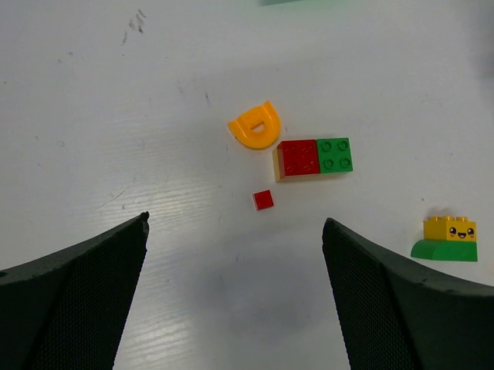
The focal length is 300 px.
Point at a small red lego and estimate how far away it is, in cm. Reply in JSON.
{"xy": [263, 200], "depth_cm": 29.0}
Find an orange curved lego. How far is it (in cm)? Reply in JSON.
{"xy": [256, 126], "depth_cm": 30.1}
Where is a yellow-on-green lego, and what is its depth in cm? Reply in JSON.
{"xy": [448, 238], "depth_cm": 28.5}
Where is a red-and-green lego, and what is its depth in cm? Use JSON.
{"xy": [312, 157], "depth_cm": 27.0}
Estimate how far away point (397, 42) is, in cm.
34.2
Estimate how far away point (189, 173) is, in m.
0.29
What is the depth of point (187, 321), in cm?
27.4
